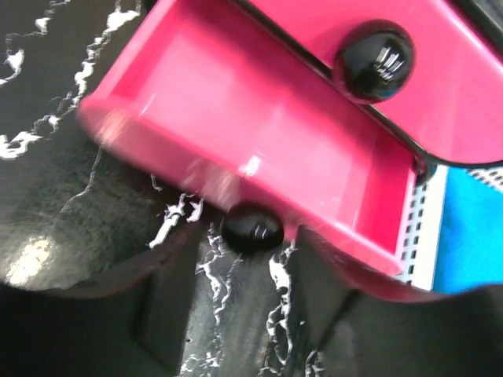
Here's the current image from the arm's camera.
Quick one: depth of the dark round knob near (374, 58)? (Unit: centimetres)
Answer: Looks like 11.0 centimetres.
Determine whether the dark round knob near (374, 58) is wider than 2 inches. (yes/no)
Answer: No
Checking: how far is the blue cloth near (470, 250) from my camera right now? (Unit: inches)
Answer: The depth is 8.4 inches.
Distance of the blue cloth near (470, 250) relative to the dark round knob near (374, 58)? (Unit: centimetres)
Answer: About 17.6 centimetres, straight-line.
